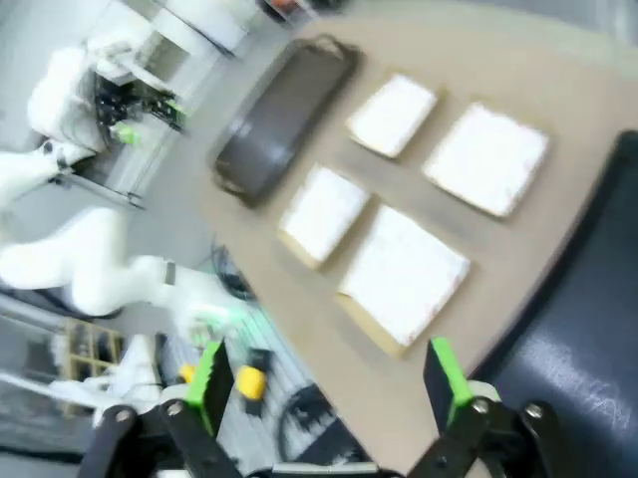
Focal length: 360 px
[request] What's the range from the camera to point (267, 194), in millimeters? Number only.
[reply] 697
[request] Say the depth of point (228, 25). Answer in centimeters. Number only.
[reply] 351.5
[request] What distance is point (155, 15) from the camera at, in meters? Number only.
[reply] 3.003
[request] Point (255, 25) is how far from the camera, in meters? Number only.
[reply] 3.624
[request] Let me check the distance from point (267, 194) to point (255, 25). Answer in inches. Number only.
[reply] 153.5
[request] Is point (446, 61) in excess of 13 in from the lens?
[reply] yep
